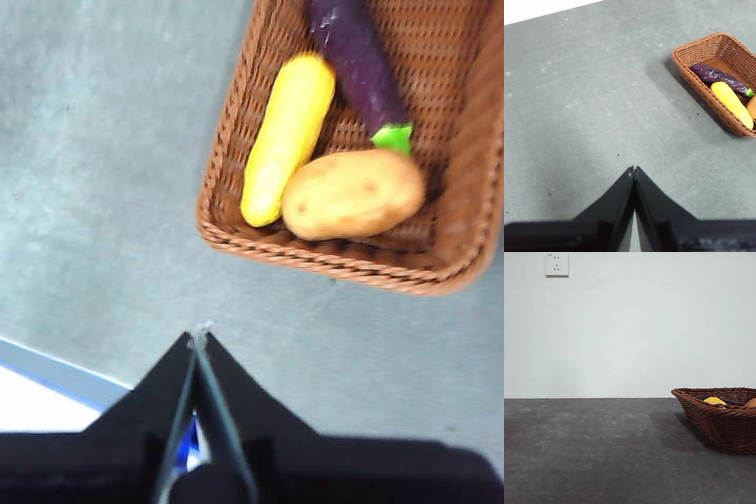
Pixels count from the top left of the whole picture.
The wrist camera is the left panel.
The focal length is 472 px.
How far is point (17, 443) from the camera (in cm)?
5.6
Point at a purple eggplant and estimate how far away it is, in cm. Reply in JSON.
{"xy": [357, 63], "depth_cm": 34.5}
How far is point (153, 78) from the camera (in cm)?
47.9
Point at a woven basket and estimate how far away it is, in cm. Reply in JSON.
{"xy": [472, 241], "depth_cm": 26.9}
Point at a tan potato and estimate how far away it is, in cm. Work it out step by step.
Pixel: (352, 193)
Edges: (282, 198), (424, 189)
Apparent span = sqrt((424 - 282)^2 + (198 - 189)^2) = 142 px
Actual span ≈ 9.1 cm
Depth = focal length * actual span / apparent span = 472 * 9.1 / 142 = 30.2 cm
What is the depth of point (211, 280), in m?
0.403
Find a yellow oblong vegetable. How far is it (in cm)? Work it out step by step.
Pixel: (288, 137)
Edges: (256, 227), (316, 53)
Apparent span = sqrt((316 - 256)^2 + (227 - 53)^2) = 184 px
Actual span ≈ 13.7 cm
Depth = focal length * actual span / apparent span = 472 * 13.7 / 184 = 35.1 cm
